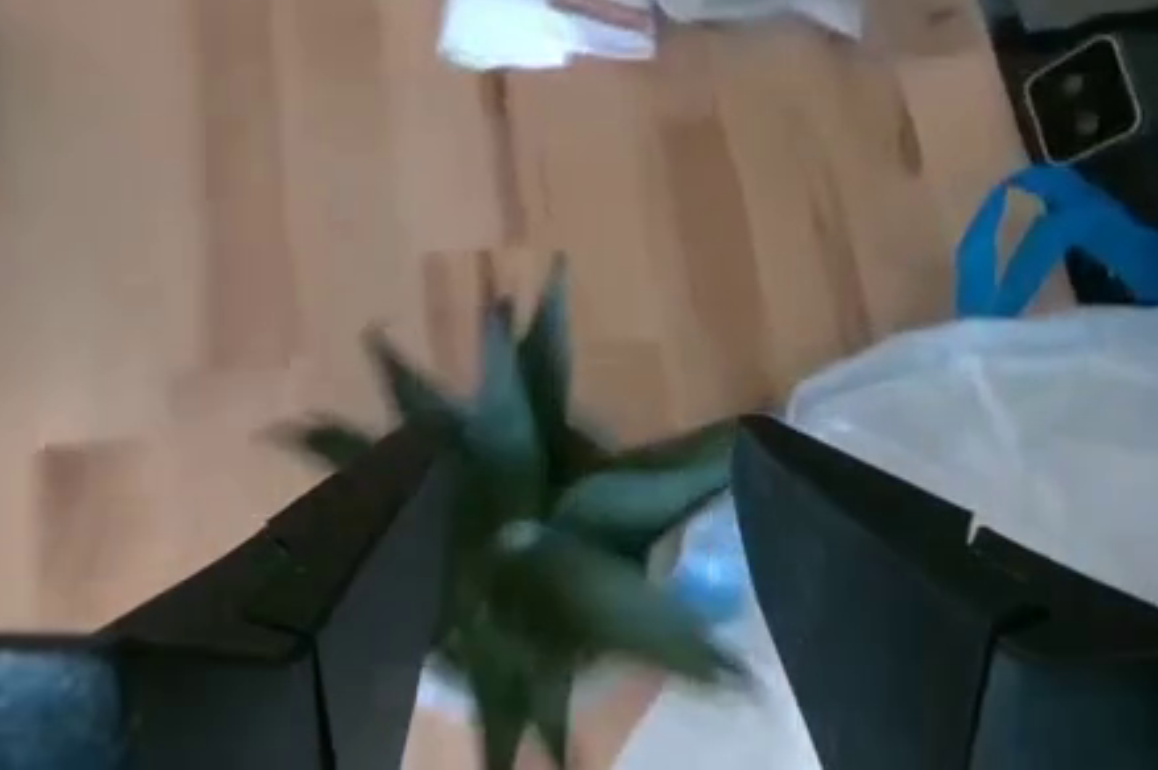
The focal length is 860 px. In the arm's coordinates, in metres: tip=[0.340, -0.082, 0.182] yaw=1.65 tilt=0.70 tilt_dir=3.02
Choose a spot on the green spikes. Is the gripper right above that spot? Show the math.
Green spikes: at (528, 494)
Spot straight below the gripper: (488, 518)
Gap right in the image ≈ 0.009 m
Gap up in the image ≈ 0.005 m
Image right, in the arm's axes = (cos(yaw), sin(yaw)) = (cos(1.65), sin(1.65)) = (-0.079, 0.997)
Image up, in the arm's axes = (-sin(yaw), cos(yaw)) = (-0.997, -0.079)
Move = gap right × image right + gap up × image up = 0.009 × (-0.079, 0.997) + 0.005 × (-0.997, -0.079) = (-0.006, 0.009) m
New position = tip + move = (0.340, -0.082) + (-0.006, 0.009) = (0.334, -0.073) m
Length of the move = √((-0.006)² + 0.009²) = 0.011 m
Lined up (within 0.02 m)? 0.011 < 0.02, so yes
